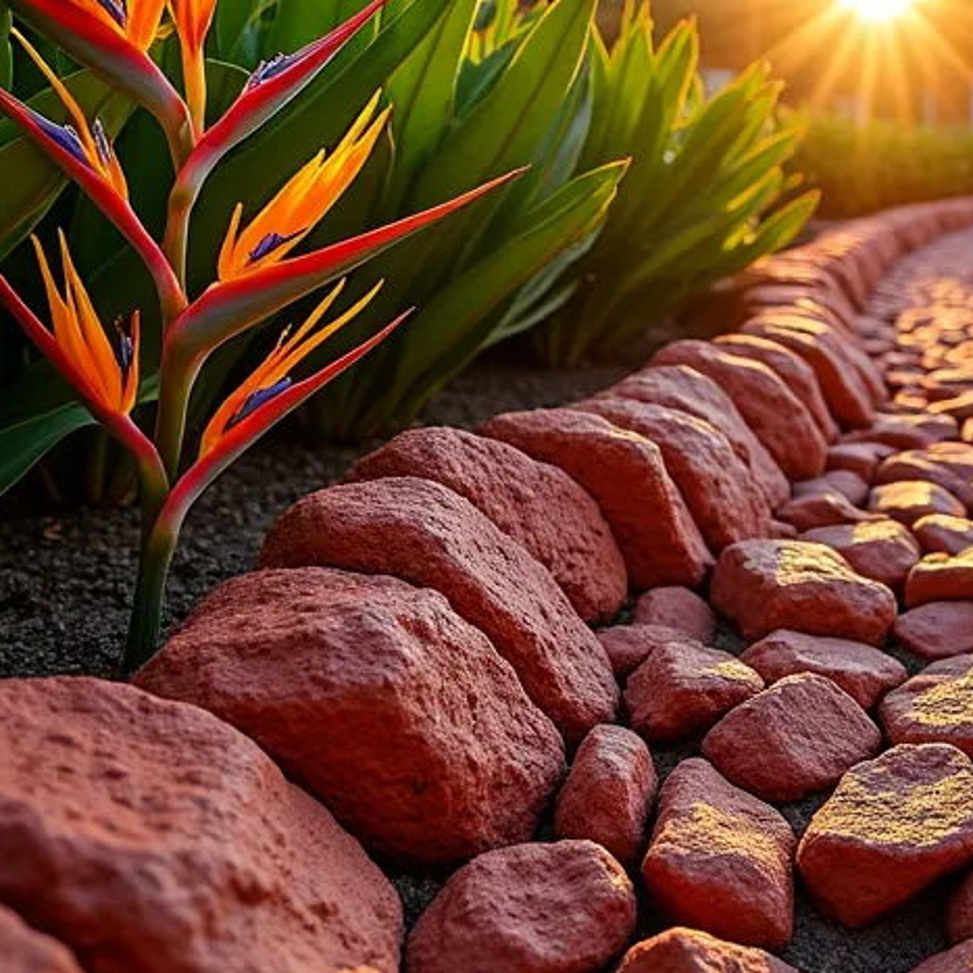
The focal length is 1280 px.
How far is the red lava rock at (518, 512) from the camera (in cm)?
126.2
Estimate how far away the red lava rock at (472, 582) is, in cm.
106.5
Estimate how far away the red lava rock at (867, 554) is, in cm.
148.8
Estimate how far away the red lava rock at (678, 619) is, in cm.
133.1
